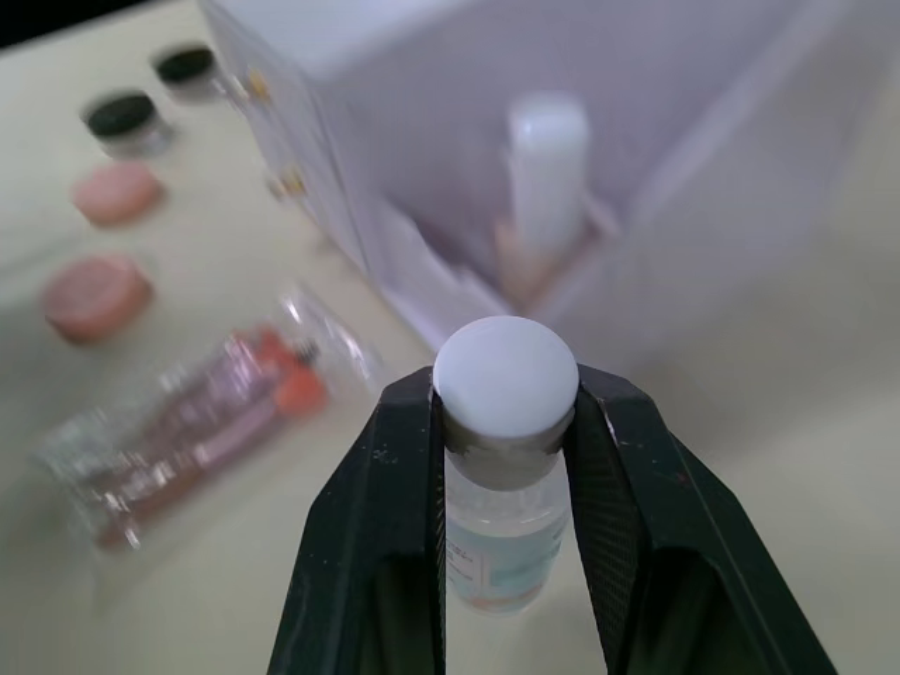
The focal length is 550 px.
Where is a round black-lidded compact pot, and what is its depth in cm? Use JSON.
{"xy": [123, 120], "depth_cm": 42.0}
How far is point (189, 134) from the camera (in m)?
0.442
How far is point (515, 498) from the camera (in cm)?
9.4
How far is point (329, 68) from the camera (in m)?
0.203
